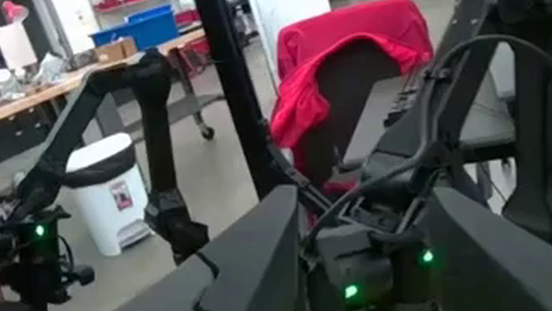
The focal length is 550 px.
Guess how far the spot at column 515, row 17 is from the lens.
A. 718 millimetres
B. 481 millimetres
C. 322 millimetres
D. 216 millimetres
B. 481 millimetres

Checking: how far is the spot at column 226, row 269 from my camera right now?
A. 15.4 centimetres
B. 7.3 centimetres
B. 7.3 centimetres

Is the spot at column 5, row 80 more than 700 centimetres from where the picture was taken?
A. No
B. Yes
A. No

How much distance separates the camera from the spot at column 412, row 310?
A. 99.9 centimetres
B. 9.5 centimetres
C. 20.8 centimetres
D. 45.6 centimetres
D. 45.6 centimetres

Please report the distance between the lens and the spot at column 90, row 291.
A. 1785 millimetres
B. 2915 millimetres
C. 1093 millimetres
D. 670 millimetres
B. 2915 millimetres

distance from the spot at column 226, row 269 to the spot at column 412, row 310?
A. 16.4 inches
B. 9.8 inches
A. 16.4 inches

